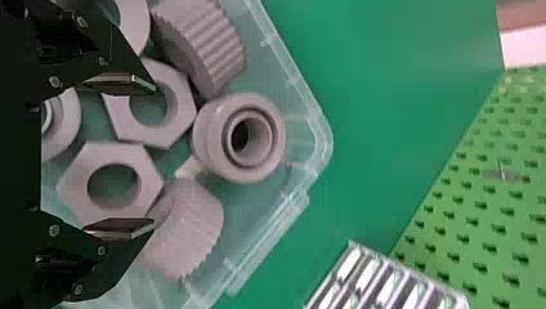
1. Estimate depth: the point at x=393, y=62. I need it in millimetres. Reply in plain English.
Close to 604 millimeters.
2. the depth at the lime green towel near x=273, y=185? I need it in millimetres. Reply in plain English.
This photo doesn't show any lime green towel.
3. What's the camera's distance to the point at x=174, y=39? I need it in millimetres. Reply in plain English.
Somewhere near 269 millimeters.
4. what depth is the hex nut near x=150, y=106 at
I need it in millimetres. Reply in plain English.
Maybe 340 millimeters.
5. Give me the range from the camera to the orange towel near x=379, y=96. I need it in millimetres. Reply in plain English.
The camera can't see the orange towel from here.
